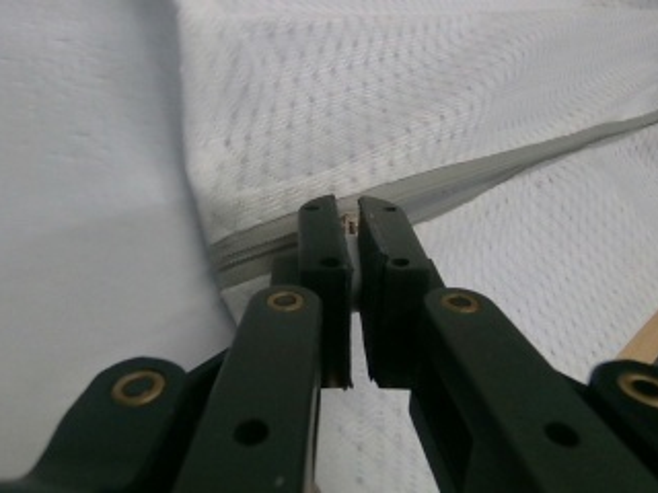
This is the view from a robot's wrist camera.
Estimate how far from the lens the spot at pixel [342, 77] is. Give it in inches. 6.4 inches
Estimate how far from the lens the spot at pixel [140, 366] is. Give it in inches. 2.5 inches
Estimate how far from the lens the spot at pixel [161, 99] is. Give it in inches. 5.1 inches
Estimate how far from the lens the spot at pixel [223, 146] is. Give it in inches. 4.9 inches
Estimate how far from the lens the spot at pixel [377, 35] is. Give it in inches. 7.0 inches
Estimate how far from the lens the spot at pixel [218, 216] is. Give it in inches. 4.6 inches
